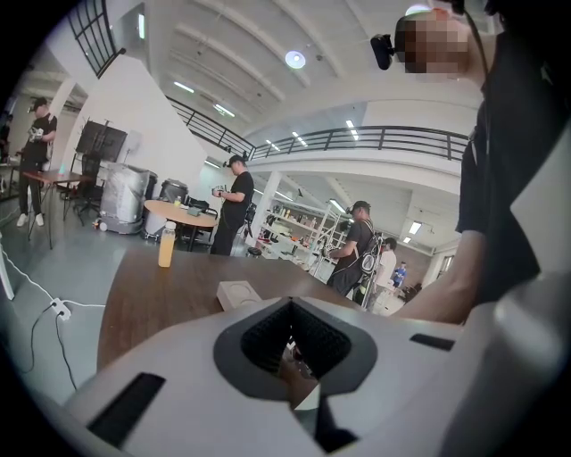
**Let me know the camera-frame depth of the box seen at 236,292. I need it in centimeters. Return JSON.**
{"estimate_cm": 43.9}

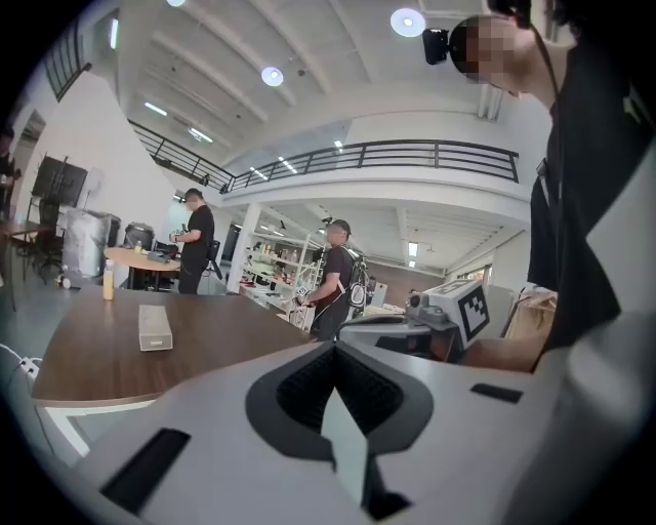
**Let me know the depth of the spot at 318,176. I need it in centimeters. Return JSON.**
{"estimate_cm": 245.2}

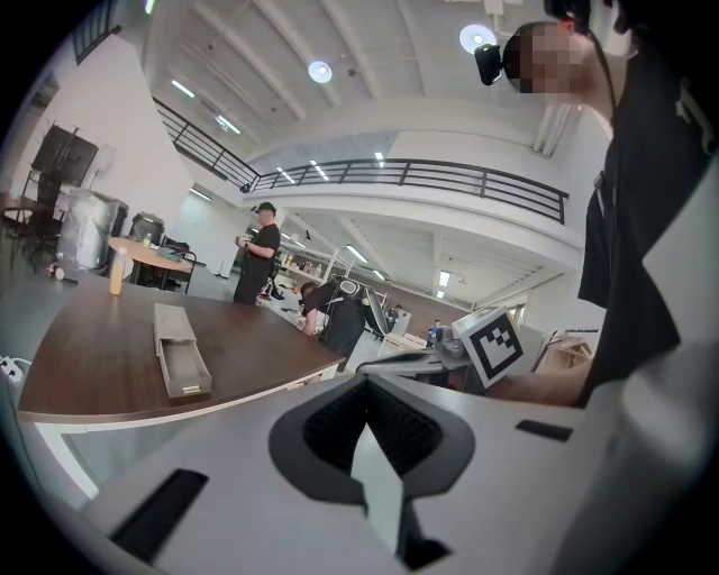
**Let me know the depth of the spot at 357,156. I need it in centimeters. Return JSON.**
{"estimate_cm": 448.9}

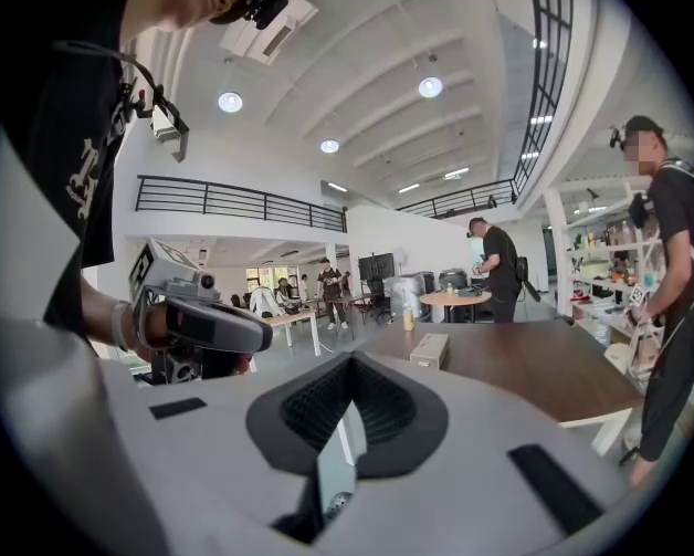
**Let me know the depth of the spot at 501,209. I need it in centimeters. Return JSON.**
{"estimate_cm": 362.9}

